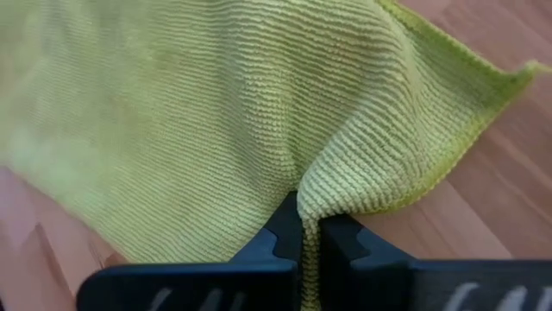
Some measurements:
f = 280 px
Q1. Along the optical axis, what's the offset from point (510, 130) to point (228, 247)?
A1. Point (228, 247) sits 0.036 metres further back.

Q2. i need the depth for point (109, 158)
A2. Its depth is about 0.136 metres.

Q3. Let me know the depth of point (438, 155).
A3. Somewhere near 0.080 metres.

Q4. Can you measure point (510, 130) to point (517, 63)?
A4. Just about 0.017 metres.

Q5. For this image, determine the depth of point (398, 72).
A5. About 0.082 metres from the camera.

